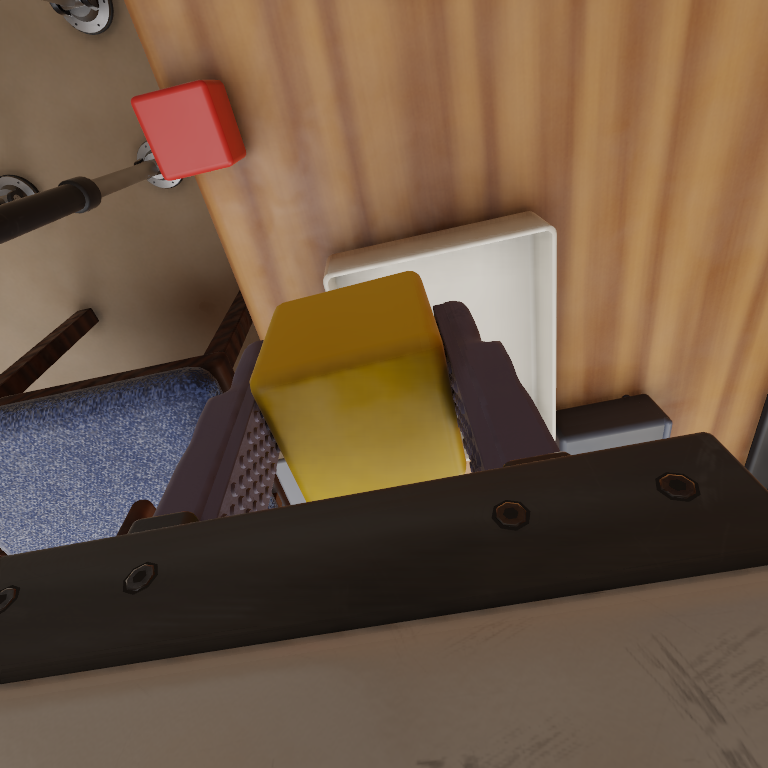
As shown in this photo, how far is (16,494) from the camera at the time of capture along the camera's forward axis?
767 millimetres

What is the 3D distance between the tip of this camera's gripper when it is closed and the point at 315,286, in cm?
27.1

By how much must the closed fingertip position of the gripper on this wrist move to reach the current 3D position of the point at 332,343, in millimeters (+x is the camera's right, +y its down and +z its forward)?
(-5, 2, -34)

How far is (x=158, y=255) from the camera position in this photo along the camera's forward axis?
1.116 meters

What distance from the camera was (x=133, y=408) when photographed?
689 millimetres

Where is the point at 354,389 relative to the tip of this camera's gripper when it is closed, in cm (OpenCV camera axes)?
(0.1, 1.3, -3.7)

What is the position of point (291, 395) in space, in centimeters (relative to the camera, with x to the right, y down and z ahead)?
(-2.3, 0.3, 11.5)

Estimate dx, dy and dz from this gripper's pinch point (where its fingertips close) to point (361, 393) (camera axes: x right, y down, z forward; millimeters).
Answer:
(2, 14, -36)

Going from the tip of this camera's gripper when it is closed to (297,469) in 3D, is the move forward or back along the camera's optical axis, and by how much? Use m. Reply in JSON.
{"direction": "back", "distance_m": 0.023}

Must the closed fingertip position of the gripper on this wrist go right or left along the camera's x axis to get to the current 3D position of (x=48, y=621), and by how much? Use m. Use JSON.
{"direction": "left", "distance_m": 0.036}

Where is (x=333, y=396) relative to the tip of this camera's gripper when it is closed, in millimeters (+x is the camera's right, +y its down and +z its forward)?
(-5, 15, -36)

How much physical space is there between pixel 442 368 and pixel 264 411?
47 mm

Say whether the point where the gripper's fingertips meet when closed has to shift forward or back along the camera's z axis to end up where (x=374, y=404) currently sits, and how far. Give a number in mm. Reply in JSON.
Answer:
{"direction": "back", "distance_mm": 34}

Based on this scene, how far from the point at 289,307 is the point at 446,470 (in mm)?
70

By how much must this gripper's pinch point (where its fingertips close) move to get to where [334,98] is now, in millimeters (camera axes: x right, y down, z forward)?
(-28, -193, 179)

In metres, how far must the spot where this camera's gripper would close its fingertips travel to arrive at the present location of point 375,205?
0.257

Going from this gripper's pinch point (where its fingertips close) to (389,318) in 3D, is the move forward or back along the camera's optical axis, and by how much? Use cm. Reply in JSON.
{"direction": "back", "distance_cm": 3.0}

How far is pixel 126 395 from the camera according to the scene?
0.690 m

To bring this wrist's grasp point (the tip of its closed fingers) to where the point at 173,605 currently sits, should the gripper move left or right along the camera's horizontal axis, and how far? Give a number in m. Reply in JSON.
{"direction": "left", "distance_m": 0.019}

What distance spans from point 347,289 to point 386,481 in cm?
6.1
